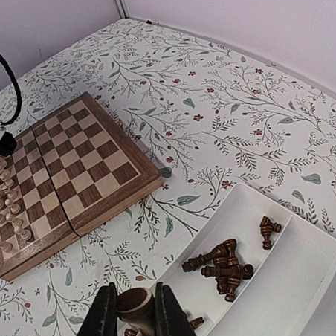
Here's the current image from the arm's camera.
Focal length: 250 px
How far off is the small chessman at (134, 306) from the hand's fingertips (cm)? ~1.1 centimetres
